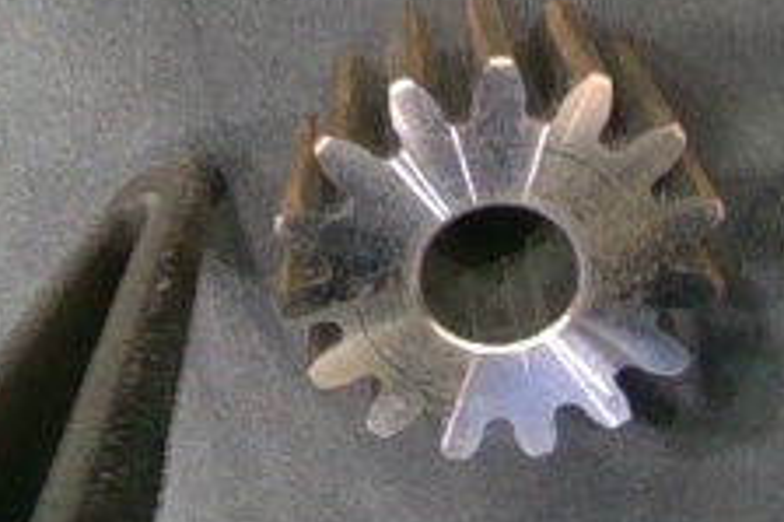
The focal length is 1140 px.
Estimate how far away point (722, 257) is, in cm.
13.5
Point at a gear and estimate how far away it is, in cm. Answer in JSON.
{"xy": [428, 253], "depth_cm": 11.7}
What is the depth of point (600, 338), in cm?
11.4
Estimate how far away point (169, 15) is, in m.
0.122
